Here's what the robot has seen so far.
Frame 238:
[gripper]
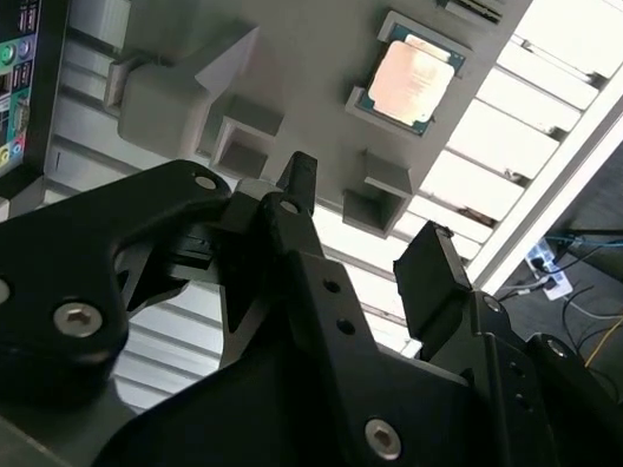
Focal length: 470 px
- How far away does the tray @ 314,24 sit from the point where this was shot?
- ~0.283 m
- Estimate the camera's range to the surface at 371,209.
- ~0.330 m
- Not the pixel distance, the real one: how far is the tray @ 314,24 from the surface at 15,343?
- ~0.268 m
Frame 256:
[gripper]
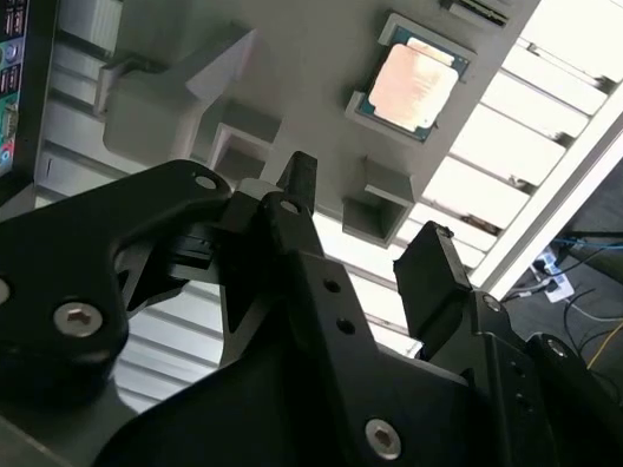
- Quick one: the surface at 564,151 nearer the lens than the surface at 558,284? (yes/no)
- yes
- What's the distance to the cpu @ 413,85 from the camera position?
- ~0.270 m
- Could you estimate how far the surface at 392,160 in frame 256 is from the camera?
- ~0.312 m
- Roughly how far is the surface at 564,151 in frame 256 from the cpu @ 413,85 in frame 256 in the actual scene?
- ~0.120 m
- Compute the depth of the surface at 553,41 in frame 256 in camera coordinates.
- ~0.270 m
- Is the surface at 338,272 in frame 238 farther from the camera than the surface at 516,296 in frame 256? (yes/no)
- no
